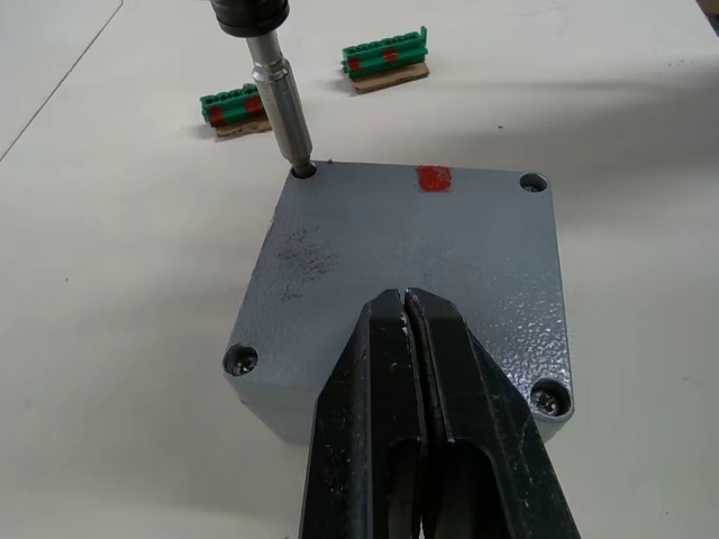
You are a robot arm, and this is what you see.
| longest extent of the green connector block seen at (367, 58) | 5 centimetres |
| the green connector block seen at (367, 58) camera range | 24 centimetres |
